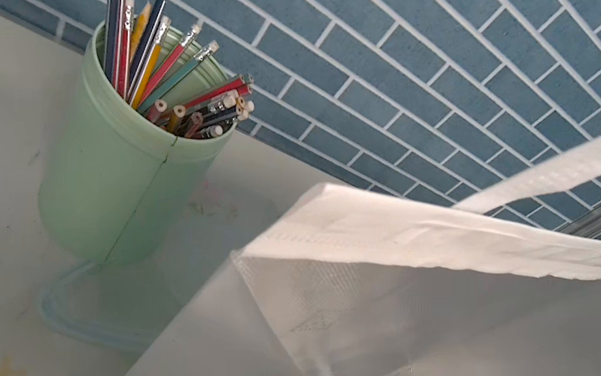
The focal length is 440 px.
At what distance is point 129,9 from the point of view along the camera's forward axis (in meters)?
0.306

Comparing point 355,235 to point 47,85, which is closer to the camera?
point 355,235

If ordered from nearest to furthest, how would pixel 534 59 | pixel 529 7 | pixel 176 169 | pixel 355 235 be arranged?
pixel 355 235 → pixel 176 169 → pixel 529 7 → pixel 534 59

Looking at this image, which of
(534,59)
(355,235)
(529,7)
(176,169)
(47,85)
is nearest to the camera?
(355,235)

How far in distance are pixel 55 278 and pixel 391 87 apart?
44.1 cm

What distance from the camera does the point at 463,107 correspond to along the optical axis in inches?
24.57

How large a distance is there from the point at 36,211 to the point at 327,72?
1.172 feet

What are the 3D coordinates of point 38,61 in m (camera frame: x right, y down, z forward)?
(-0.257, -0.113, 0.454)

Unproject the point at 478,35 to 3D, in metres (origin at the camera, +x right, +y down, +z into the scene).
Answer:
(0.219, -0.170, 0.550)

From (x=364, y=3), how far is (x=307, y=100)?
135 mm

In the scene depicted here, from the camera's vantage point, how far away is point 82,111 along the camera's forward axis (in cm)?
29.5

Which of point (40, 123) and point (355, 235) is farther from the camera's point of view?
point (40, 123)

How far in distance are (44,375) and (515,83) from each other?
0.616m

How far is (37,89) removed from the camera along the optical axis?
1.426 ft

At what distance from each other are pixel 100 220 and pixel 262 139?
1.064ft

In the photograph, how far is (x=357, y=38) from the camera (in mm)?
541

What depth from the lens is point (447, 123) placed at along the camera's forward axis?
0.645 metres

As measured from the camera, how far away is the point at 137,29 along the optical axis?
32.5 cm

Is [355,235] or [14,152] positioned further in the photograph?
[14,152]

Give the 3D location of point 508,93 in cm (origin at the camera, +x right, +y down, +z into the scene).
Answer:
(28.9, -11.8, 61.4)

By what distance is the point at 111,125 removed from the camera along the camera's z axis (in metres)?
0.284

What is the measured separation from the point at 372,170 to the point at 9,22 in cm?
48.3

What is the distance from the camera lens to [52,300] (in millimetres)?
333
